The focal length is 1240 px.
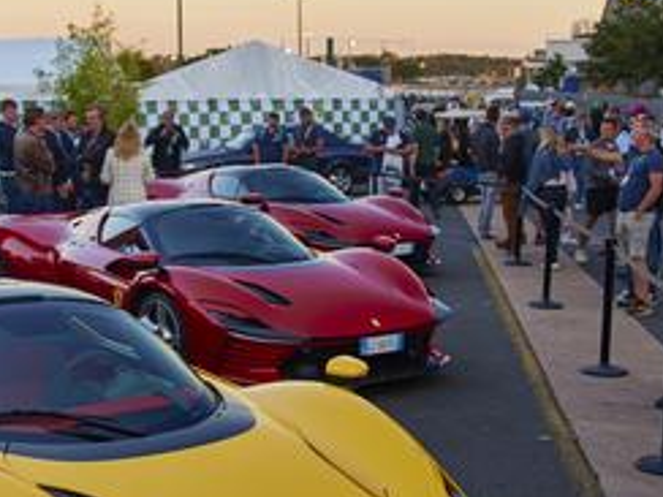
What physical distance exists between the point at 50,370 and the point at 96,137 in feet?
39.1

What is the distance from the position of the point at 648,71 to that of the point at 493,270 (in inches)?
1989

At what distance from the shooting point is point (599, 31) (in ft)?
227

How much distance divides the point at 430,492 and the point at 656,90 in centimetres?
6210

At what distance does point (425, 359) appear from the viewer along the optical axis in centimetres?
822

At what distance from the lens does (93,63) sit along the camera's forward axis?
24.1m

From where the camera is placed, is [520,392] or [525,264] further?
[525,264]

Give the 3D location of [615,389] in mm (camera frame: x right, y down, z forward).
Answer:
(1851, 933, 8286)

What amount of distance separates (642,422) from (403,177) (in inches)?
558

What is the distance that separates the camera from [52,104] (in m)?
24.0

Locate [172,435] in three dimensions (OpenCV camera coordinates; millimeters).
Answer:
(-538, 635, 4143)

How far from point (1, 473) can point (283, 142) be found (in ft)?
58.3

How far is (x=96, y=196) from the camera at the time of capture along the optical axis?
16391mm

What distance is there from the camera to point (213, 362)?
7.74m

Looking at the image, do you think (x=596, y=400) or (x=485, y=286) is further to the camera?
(x=485, y=286)

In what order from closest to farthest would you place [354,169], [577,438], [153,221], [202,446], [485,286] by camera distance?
[202,446], [577,438], [153,221], [485,286], [354,169]

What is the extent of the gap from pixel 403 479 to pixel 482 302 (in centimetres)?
781

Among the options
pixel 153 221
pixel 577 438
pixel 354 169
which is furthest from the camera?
pixel 354 169

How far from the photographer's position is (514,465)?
6535mm

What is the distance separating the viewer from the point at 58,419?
411 cm

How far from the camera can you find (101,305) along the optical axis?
4858 millimetres

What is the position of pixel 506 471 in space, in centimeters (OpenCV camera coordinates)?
(90, 115, 643)

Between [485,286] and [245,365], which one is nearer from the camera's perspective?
[245,365]
